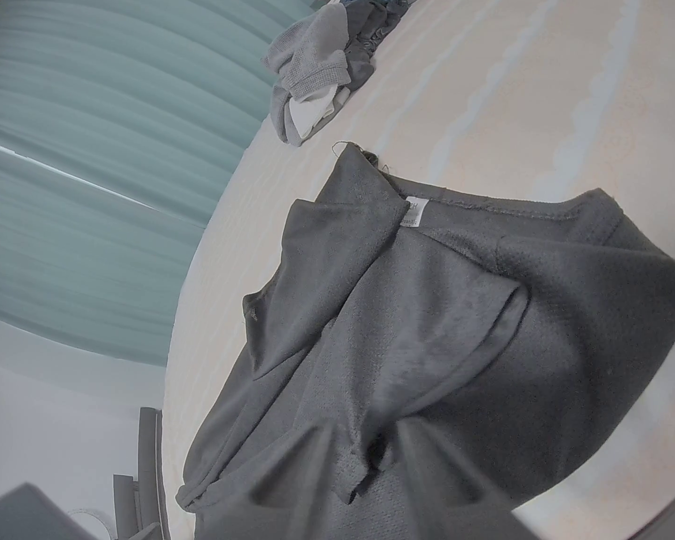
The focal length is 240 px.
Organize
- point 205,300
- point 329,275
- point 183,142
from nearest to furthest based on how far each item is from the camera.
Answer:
point 329,275, point 205,300, point 183,142

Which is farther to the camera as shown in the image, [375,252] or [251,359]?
[251,359]

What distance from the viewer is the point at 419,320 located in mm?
97

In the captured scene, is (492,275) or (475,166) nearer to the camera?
(492,275)

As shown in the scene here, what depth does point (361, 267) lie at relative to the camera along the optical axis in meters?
0.15

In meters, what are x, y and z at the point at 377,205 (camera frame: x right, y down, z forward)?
(0.025, -0.041, 0.151)

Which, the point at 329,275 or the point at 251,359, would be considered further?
the point at 251,359

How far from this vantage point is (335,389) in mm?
115

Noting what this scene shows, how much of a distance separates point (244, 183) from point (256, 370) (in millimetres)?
645

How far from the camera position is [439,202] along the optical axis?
0.437 feet

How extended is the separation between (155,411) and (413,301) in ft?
8.79

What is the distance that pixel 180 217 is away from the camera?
4.954 feet

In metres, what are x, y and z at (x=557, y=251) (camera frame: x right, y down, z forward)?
(0.076, -0.008, 0.065)

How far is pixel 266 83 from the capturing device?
123.7cm

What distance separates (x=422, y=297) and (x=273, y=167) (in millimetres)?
464

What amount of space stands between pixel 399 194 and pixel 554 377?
137mm

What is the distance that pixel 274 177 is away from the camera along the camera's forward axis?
1.427 ft

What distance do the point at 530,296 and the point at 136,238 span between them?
203.9 centimetres

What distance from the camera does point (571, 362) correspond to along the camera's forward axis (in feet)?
0.18

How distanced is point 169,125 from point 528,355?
5.785ft

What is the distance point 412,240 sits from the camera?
0.411ft

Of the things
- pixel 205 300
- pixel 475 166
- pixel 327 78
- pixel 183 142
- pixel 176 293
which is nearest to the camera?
pixel 475 166

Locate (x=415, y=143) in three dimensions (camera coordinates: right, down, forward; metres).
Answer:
(0.057, -0.096, 0.168)
